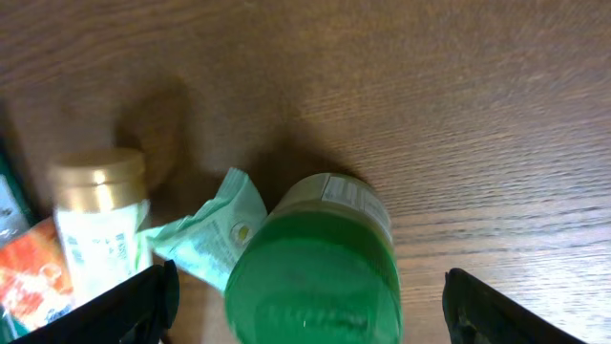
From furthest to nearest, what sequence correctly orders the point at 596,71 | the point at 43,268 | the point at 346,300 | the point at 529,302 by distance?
the point at 43,268 → the point at 529,302 → the point at 596,71 → the point at 346,300

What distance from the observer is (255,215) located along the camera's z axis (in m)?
0.17

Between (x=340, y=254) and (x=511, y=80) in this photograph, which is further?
(x=511, y=80)

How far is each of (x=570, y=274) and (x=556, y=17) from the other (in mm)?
137

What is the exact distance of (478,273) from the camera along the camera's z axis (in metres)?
0.18

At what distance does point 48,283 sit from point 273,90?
0.683 feet

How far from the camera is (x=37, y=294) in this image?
0.22m

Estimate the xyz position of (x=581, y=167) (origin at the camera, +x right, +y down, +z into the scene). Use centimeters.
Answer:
(14.4, -0.2, 15.8)

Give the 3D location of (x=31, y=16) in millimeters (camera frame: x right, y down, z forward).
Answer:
(-173, -98, 196)

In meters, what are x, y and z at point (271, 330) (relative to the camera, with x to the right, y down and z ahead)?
(-0.011, 0.058, 0.112)

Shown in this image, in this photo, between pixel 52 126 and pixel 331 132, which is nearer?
pixel 331 132

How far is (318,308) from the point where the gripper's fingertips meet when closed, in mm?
19

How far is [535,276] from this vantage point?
6.98 inches

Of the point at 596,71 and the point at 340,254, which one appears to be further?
the point at 596,71

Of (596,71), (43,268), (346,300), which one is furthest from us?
(43,268)

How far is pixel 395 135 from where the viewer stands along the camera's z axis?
172 mm

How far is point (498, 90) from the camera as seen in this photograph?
0.16 metres

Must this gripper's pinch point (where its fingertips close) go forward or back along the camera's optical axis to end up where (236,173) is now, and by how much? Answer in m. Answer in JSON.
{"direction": "forward", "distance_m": 0.072}

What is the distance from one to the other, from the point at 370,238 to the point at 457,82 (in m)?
0.10

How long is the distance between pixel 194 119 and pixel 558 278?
0.767 ft

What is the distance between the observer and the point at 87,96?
0.669 ft

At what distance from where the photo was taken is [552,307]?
18.0 cm

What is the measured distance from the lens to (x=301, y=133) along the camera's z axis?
18.2 cm

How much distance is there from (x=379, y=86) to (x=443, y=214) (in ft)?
0.27

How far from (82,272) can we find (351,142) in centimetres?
17.8

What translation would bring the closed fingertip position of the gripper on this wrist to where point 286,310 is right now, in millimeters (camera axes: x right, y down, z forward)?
(-5, 15, 15)

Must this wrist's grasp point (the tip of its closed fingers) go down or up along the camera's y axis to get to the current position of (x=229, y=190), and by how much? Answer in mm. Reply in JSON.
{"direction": "up", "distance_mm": 24}
